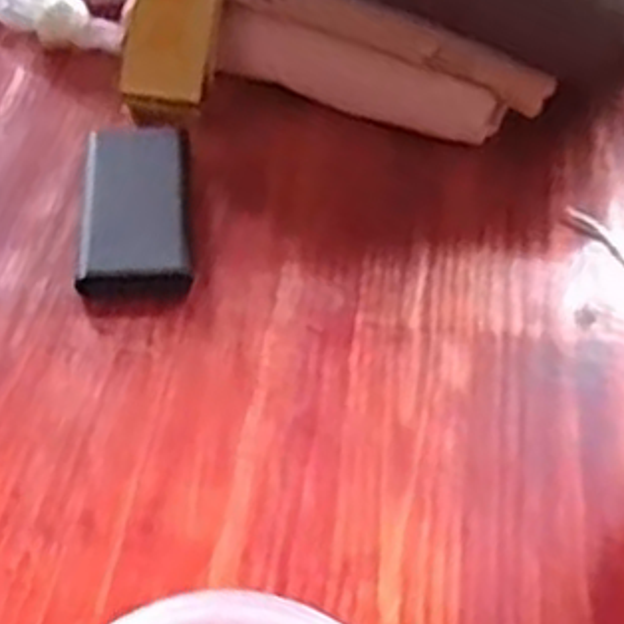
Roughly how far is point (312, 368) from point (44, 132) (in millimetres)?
282

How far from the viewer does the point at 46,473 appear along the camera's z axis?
592 mm

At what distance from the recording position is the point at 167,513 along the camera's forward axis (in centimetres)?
57.5

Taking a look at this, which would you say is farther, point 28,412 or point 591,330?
point 591,330

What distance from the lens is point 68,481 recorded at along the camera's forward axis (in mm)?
588

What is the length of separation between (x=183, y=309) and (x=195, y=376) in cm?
5.2

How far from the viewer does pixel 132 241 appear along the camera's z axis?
0.710 meters

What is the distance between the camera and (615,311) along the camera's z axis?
699 mm

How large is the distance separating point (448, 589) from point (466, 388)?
12.4 centimetres

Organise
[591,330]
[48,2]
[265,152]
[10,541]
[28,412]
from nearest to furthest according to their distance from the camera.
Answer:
[10,541] → [28,412] → [591,330] → [265,152] → [48,2]

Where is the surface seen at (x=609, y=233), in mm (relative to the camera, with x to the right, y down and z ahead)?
(174, -46, 753)

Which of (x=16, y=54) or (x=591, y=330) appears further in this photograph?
(x=16, y=54)

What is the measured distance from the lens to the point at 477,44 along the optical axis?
0.794 metres

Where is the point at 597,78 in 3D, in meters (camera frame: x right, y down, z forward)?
(0.174, -0.143, 0.784)

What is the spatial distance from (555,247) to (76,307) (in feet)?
0.904

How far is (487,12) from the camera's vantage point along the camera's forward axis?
30.78 inches

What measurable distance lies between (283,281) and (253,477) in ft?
0.486

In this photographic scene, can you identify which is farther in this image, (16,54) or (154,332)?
(16,54)

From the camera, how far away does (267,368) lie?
64.9 centimetres

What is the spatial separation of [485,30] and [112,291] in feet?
0.945

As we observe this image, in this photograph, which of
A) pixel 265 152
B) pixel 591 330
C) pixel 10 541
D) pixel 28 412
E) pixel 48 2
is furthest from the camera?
pixel 48 2

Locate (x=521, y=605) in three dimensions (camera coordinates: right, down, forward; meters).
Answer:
(0.089, 0.125, 0.549)

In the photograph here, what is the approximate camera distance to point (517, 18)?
0.778 metres
